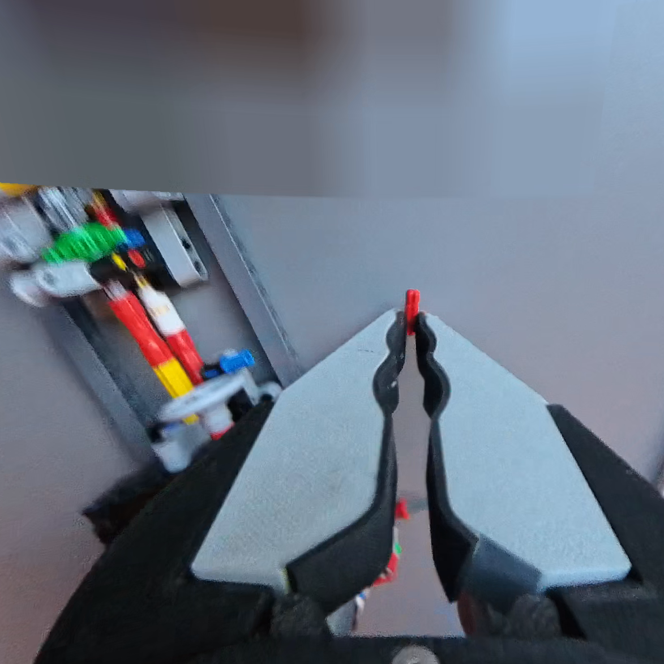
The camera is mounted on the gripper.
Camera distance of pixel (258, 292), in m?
Somewhere near 0.159 m.
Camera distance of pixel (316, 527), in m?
Somewhere near 0.070 m.
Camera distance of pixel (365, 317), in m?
Somewhere near 0.162 m.
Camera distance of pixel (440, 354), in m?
Somewhere near 0.109 m.
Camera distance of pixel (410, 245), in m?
Somewhere near 0.152 m.
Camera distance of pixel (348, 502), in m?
Somewhere near 0.073 m.
